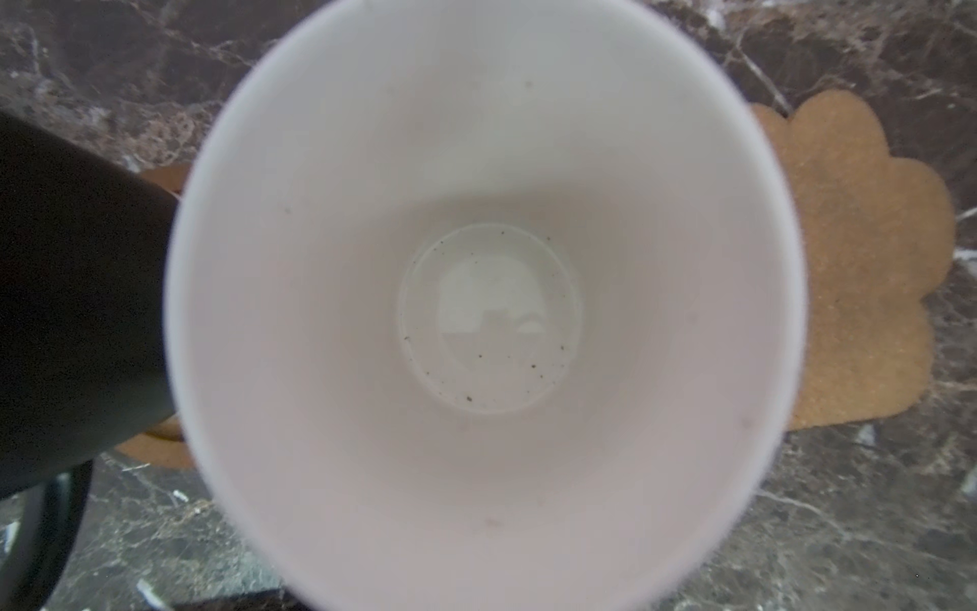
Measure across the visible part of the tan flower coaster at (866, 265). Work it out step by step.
Real size ≈ 12.1 cm
Edges: (845, 91), (882, 417)
Apparent size = √((882 − 845)² + (417 − 91)²) = 328 px
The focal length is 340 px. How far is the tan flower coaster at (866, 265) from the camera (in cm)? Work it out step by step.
Depth = focal length × real size ÷ apparent size = 340 × 12.1 ÷ 328 = 12.5 cm
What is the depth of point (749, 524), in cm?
14.1
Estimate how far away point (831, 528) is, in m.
0.141
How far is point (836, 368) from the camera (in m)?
0.136
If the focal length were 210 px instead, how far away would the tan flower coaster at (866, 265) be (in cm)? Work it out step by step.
Depth = focal length × real size ÷ apparent size = 210 × 12.1 ÷ 328 = 7.7 cm
